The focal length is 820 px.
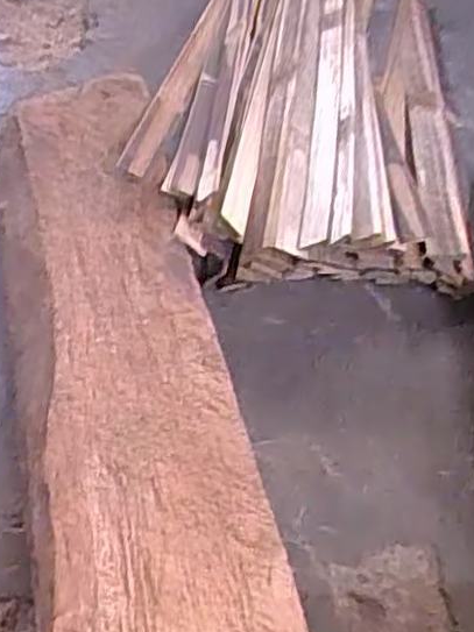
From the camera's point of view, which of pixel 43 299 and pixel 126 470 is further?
pixel 43 299

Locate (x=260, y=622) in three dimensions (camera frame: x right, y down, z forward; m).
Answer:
(0.010, 0.136, 0.359)

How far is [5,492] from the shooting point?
0.444 metres

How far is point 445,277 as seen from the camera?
546mm

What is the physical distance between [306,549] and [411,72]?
1.339 ft

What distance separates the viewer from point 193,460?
409 millimetres

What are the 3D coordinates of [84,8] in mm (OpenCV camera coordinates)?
(-139, -279, 759)

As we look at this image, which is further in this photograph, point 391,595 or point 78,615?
point 391,595

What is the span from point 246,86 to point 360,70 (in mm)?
82

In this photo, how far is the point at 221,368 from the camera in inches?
17.57

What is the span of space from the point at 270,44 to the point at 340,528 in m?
0.368

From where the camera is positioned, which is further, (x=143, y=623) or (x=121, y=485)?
(x=121, y=485)

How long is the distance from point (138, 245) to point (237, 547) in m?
0.204

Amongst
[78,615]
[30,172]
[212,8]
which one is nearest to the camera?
[78,615]

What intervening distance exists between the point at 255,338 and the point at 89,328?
0.381ft

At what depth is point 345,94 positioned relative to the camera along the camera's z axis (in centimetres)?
58.4

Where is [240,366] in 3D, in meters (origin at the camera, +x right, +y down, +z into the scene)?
(0.002, 0.031, 0.512)

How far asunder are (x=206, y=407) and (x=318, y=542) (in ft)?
0.318

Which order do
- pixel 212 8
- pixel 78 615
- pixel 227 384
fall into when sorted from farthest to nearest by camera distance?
pixel 212 8 → pixel 227 384 → pixel 78 615

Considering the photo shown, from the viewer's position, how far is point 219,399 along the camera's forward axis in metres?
0.433

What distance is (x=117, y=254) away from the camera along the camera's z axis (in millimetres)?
496

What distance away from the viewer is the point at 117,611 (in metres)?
0.360

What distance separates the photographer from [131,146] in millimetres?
553
